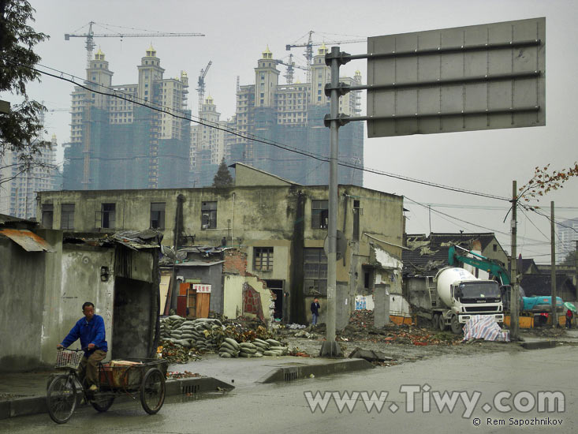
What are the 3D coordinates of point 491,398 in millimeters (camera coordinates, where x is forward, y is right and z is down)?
(13461, 3648, 3272)

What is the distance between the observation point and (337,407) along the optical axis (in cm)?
1226

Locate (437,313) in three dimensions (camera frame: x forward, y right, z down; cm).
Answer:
(4491, 890, 580)

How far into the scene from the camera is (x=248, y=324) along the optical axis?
36.3 m

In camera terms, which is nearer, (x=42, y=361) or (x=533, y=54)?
(x=42, y=361)

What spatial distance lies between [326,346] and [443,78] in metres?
8.04

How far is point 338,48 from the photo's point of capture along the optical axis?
68.7 feet

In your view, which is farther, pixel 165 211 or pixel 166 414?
pixel 165 211

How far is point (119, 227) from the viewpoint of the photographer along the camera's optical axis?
59.5 m

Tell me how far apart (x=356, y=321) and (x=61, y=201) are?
28.6m

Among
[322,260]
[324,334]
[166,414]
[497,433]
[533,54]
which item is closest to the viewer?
[497,433]

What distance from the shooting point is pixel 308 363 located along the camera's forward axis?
61.7 feet

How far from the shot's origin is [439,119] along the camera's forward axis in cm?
1897

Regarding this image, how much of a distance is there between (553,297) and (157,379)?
1759 inches

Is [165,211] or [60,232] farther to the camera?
[165,211]

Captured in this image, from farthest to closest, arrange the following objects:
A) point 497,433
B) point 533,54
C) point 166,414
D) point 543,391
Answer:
1. point 533,54
2. point 543,391
3. point 166,414
4. point 497,433

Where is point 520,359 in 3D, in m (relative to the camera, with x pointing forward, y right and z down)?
(24.95, 7.71, 4.75)

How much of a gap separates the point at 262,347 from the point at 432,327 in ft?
83.3

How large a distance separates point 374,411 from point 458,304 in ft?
103

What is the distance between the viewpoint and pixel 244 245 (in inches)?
2160

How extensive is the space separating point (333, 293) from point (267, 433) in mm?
11699

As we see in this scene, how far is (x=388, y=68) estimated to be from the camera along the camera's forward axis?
1970 cm

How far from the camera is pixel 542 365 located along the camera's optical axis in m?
22.0
